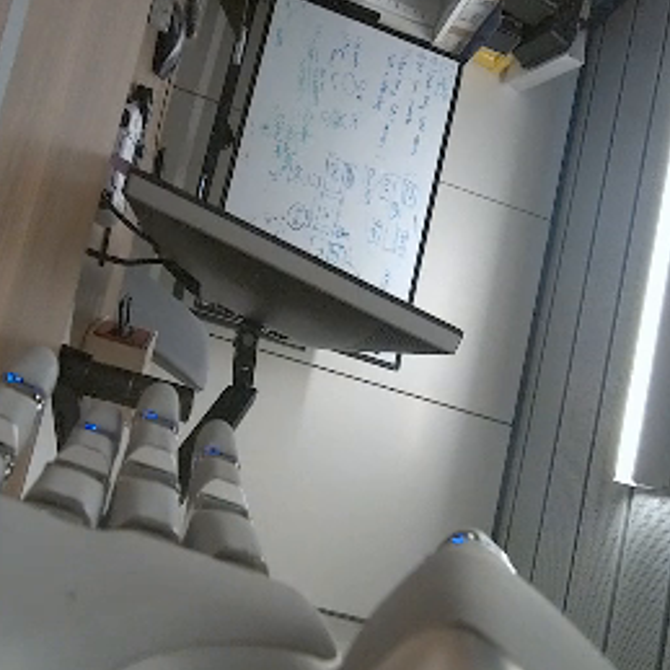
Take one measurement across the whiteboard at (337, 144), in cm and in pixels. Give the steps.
Actual size ≈ 76.3 cm
Edge pixels: (244, 122), (437, 169)
Apparent size = sqrt((437 - 244)^2 + (169 - 122)^2) = 199 px
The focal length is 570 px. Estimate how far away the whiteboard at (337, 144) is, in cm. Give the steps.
Depth = focal length * actual size / apparent size = 570 * 76.3 / 199 = 218.5 cm
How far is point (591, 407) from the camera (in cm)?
206.5
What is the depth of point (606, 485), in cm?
191.1
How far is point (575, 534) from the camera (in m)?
1.988
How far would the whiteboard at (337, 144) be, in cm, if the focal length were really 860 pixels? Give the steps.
Depth = focal length * actual size / apparent size = 860 * 76.3 / 199 = 329.7 cm
